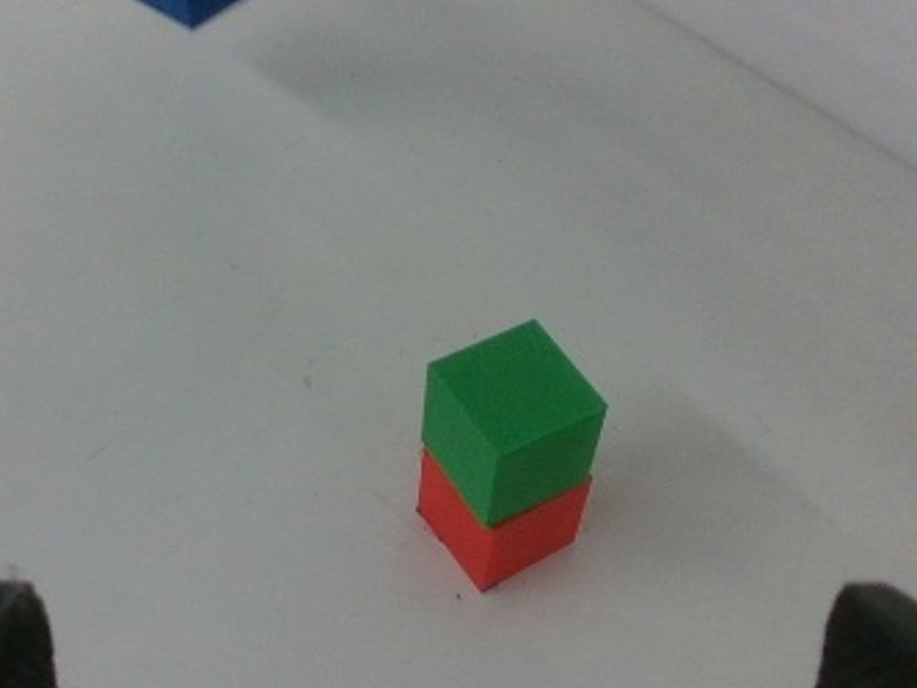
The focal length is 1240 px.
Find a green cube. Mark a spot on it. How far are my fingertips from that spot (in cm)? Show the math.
Where the fingertips would meet: at (436, 678), depth ≈ 11.9 cm
Green cube: at (516, 408), depth ≈ 46.9 cm
Ahead = object depth − fingertip depth = 46.9 − 11.9 = 35.0 cm
Right of the fingertips ≈ 5.0 cm
Down from the fingertips ≈ -0.8 cm
Total distance = √(ahead² + right² + down²) = √(35.0² + 5.0² + (-0.8)²) = 35.4 cm
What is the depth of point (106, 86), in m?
0.718
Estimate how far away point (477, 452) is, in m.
0.473
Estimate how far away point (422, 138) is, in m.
0.703
